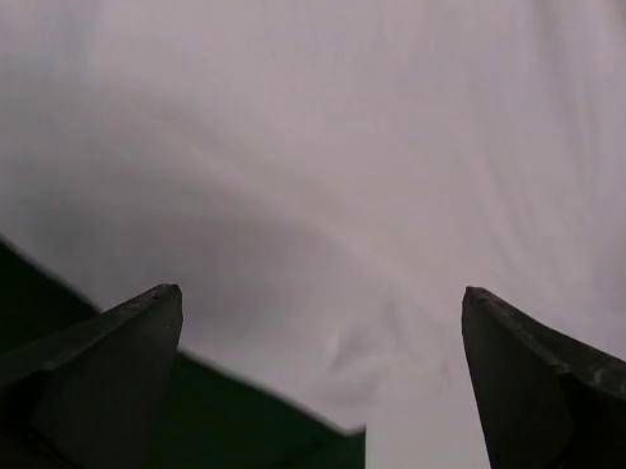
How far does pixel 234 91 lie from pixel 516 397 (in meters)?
0.193

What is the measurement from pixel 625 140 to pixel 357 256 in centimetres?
21.7

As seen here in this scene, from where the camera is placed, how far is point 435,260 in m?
0.321

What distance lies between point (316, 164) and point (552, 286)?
0.218 meters

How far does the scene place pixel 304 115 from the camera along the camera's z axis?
25.9 cm

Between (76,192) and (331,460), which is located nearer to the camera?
(76,192)

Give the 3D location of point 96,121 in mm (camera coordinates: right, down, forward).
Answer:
(-95, -50, 227)

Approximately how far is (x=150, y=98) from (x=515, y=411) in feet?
0.655

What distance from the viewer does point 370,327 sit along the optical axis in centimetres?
32.2

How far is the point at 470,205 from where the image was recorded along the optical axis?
1.036 ft

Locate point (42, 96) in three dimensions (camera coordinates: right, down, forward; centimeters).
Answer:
(-11.4, -5.8, 21.7)

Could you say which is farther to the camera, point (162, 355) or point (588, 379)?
point (162, 355)

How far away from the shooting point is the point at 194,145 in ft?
0.805

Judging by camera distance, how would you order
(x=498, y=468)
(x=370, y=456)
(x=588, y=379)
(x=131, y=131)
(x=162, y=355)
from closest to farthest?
(x=588, y=379) → (x=498, y=468) → (x=162, y=355) → (x=131, y=131) → (x=370, y=456)

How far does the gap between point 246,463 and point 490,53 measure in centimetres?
29.0

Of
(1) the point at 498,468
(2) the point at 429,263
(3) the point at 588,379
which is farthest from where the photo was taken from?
(2) the point at 429,263

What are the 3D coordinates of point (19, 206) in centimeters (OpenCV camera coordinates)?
(-13.0, -1.2, 22.9)

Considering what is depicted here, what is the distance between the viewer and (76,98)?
0.221 meters

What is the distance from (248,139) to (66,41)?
87 millimetres

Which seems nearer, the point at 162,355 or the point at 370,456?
the point at 162,355

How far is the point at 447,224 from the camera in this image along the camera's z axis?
31.4cm

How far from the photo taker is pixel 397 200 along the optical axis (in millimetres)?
295

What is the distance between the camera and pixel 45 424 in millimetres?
85
